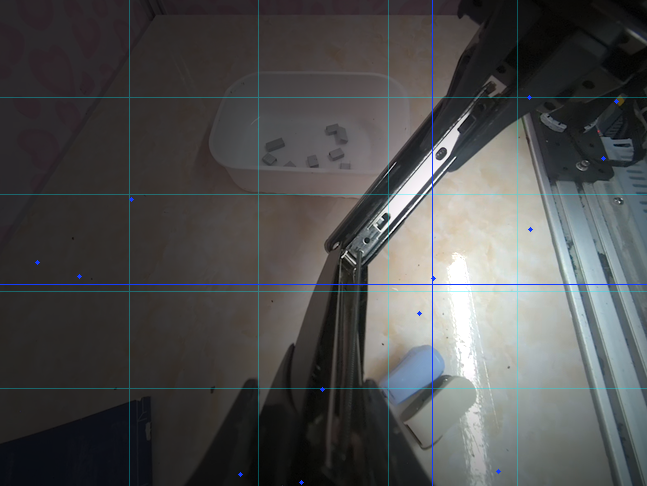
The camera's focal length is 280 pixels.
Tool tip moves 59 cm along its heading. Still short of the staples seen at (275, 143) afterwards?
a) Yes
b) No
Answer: b) No
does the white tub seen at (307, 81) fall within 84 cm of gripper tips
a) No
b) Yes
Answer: b) Yes
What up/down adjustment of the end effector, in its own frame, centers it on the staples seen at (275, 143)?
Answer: 1.8 cm up
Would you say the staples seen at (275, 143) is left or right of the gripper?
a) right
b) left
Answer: b) left
